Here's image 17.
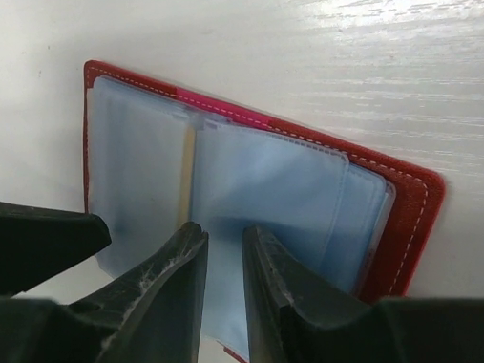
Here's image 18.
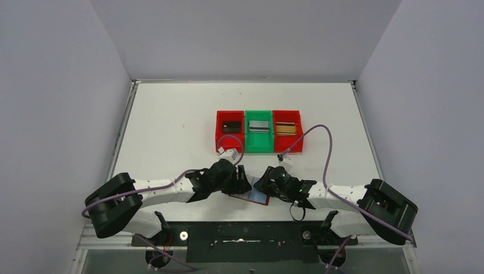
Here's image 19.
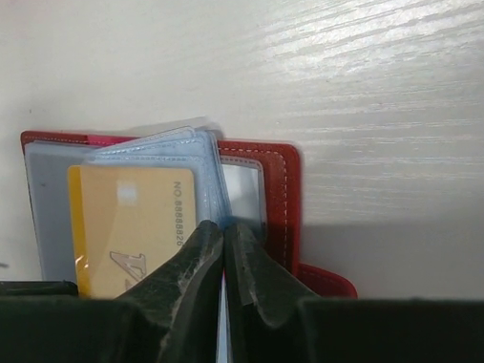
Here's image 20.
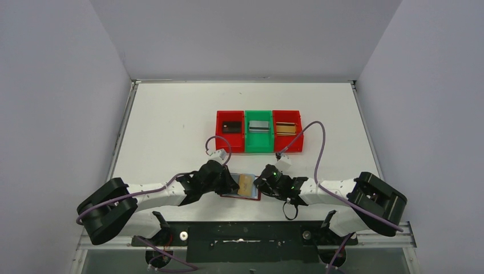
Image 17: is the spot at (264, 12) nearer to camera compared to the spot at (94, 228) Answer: yep
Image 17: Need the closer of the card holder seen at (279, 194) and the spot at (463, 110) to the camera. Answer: spot at (463, 110)
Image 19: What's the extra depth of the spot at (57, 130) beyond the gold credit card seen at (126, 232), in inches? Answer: 1.3
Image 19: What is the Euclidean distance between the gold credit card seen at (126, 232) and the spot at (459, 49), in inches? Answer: 5.3
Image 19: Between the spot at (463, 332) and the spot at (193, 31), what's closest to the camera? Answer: spot at (463, 332)
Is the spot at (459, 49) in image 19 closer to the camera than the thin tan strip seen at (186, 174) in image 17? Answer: yep
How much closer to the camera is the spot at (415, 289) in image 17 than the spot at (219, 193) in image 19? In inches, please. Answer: 0.9
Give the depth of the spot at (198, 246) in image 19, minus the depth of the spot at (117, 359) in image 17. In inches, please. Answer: 2.6
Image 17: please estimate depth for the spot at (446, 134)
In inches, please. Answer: 4.4
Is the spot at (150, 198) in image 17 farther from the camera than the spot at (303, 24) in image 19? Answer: yep
